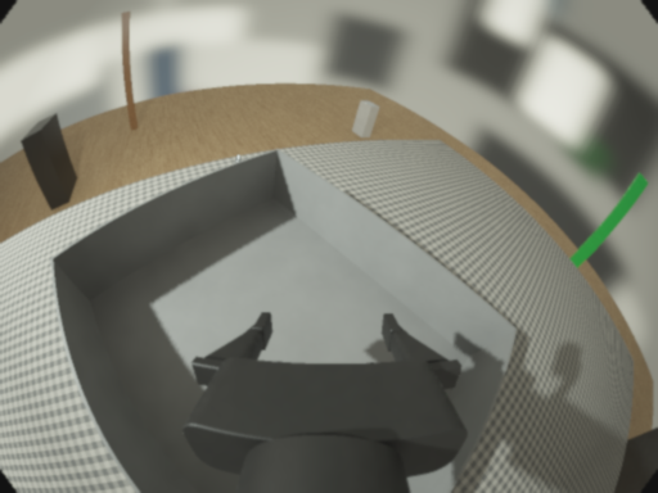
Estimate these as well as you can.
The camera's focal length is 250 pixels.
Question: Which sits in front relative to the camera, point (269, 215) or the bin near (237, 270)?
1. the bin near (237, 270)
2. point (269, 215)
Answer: 1

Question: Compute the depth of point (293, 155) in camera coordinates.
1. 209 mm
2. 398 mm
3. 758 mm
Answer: 2

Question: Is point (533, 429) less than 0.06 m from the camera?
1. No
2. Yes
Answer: 1

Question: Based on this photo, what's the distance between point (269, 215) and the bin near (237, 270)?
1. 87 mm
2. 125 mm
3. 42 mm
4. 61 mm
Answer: 1

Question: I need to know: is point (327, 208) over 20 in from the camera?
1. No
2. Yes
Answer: 1

